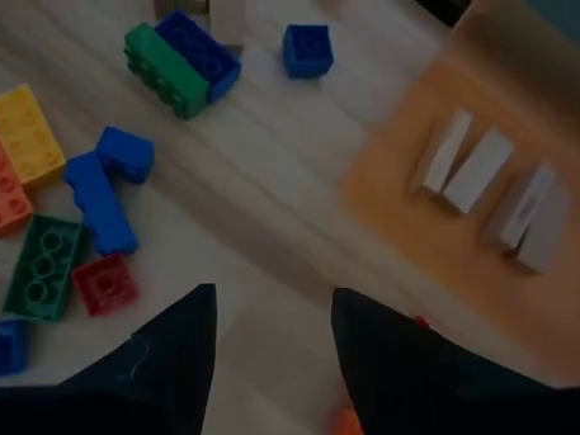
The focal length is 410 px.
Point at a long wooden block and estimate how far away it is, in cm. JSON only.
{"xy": [487, 157], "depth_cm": 31.5}
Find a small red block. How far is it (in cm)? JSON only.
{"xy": [102, 278], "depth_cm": 25.7}
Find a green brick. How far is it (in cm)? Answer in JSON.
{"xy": [161, 67], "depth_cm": 27.7}
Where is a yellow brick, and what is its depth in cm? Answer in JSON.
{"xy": [31, 146], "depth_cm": 26.7}
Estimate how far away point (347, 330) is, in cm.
9.5
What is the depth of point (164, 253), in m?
0.286
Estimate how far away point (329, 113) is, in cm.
32.4
